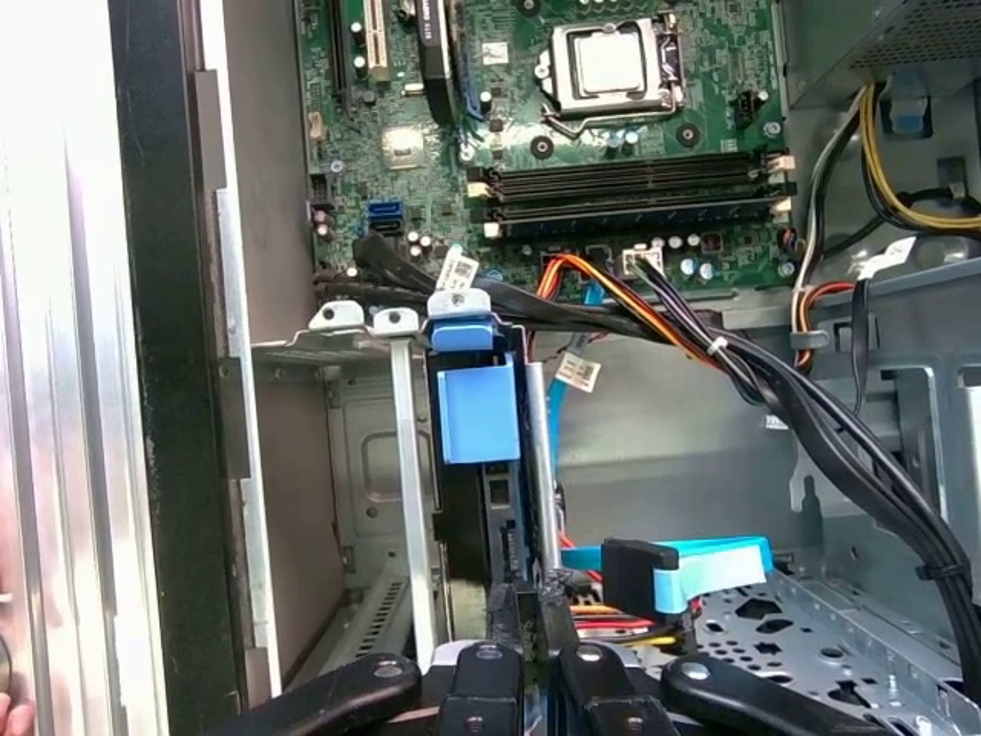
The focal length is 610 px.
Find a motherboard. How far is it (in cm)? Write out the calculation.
Location: (523, 131)
Endpoints: (308, 146), (785, 146)
Span in the image = 785 − 308 = 477 px
Physical span ≈ 24.3 cm
Depth = focal length × physical span / span in the image = 610 × 24.3 / 477 = 31.1 cm
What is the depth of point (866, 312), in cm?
24.6
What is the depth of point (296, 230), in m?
0.279
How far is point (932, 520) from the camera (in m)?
0.196
